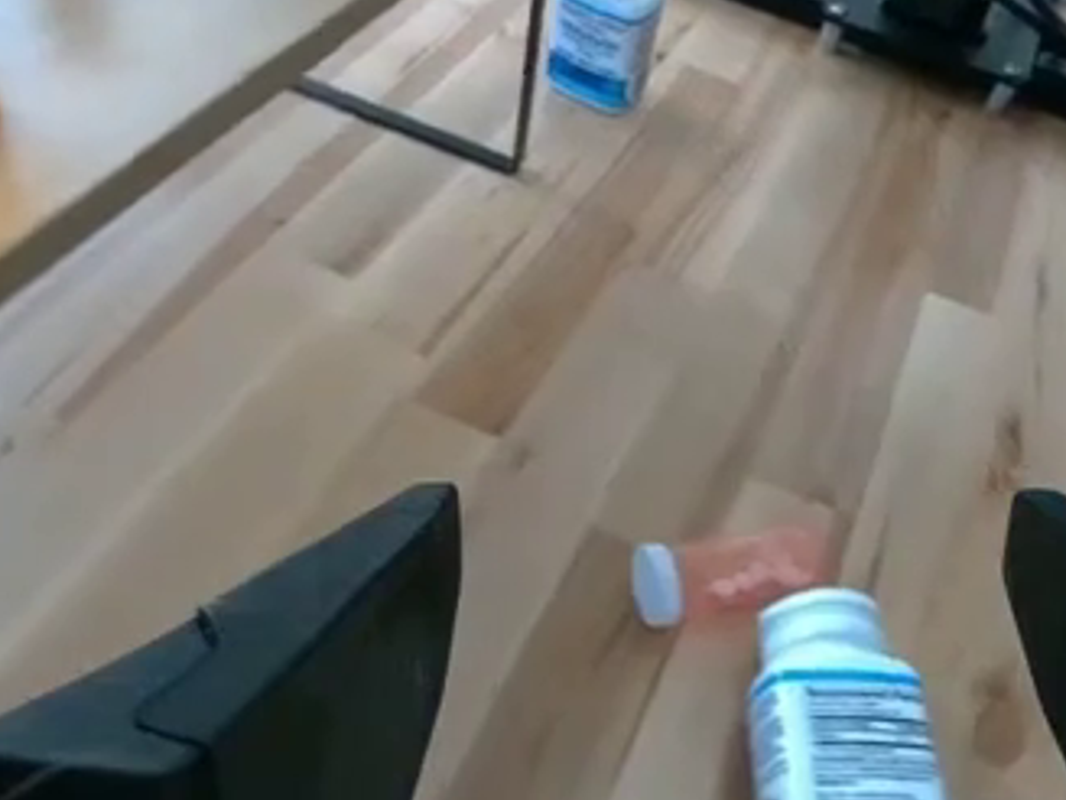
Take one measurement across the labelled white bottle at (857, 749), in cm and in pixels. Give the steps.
Real span ≈ 5.1 cm
Edges: (752, 759), (934, 742)
Span in the image = sqrt((934 - 752)^2 + (759 - 742)^2) = 183 px
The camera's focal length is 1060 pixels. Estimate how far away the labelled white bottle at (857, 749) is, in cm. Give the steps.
Depth = focal length * real span / span in the image = 1060 * 5.1 / 183 = 29.5 cm
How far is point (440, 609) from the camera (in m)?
0.097
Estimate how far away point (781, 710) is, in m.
0.298
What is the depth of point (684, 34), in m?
0.617
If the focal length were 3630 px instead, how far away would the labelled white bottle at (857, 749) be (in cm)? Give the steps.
Depth = focal length * real span / span in the image = 3630 * 5.1 / 183 = 101.2 cm
